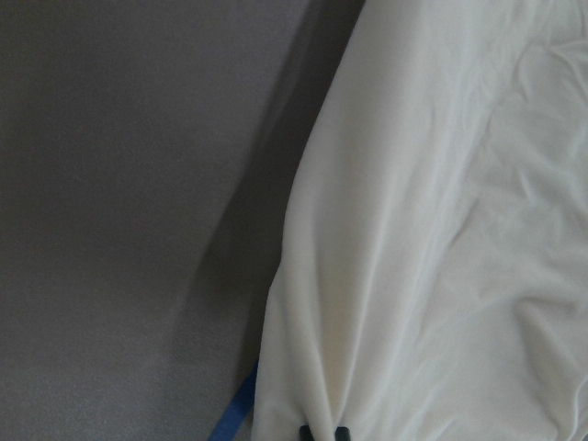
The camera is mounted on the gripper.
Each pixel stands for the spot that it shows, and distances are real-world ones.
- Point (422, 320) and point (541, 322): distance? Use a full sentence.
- Measured in 3D, the distance from point (422, 320) to point (541, 322) is 3.5 inches.
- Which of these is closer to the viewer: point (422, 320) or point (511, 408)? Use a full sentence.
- Between point (511, 408) and point (422, 320), the nearer to the camera turns out to be point (422, 320).
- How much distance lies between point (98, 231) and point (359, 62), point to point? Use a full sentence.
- The actual distance between point (98, 231) and point (359, 62) is close to 4.2 inches.
